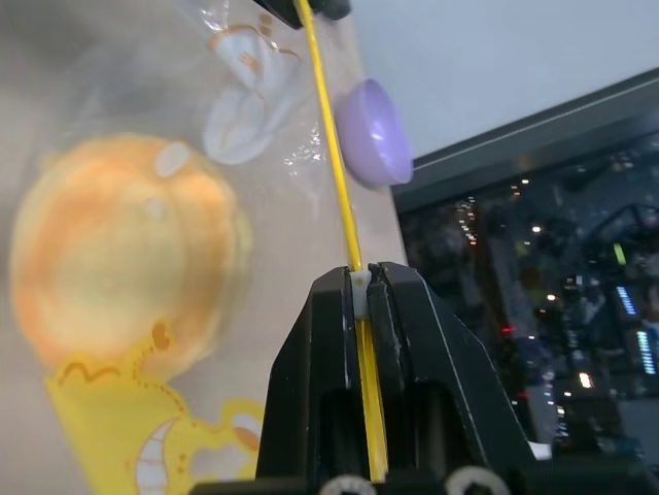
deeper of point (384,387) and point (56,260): Point (56,260)
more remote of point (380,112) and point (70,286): Point (380,112)
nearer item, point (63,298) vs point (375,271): Point (375,271)
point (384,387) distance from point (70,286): 16.8 centimetres
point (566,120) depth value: 69.5 centimetres
